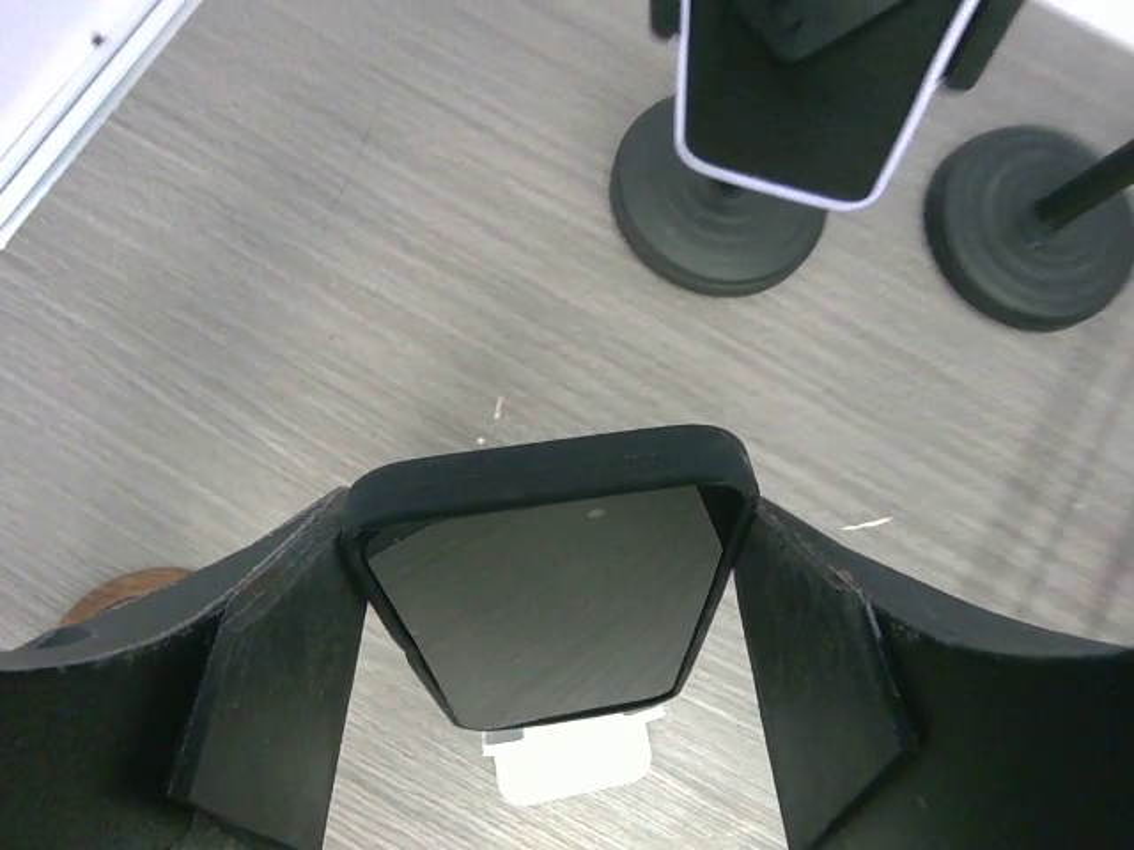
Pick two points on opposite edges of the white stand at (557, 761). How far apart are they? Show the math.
True size ≈ 6.7 cm
Edges: (497, 771), (651, 747)
Size in the image = √((651 - 497)² + (771 - 747)²) = 156 px
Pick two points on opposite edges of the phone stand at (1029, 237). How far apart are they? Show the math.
True size ≈ 10.9 cm
Edges: (1029, 128), (1029, 330)
Size in the image = 330 - 128 = 202 px
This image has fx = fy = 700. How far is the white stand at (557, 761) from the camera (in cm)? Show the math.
Distance from the camera = focal length × true size / size in the image = 700 × 6.7 / 156 = 30.1 cm
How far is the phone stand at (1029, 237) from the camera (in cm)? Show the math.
Distance from the camera = focal length × true size / size in the image = 700 × 10.9 / 202 = 37.8 cm
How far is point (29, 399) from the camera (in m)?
0.314
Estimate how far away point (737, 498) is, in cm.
12.5
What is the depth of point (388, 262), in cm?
33.9
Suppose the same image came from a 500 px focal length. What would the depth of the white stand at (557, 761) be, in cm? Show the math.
Distance from the camera = focal length × true size / size in the image = 500 × 6.7 / 156 = 21.5 cm
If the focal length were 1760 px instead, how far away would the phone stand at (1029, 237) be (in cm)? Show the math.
Distance from the camera = focal length × true size / size in the image = 1760 × 10.9 / 202 = 95.0 cm
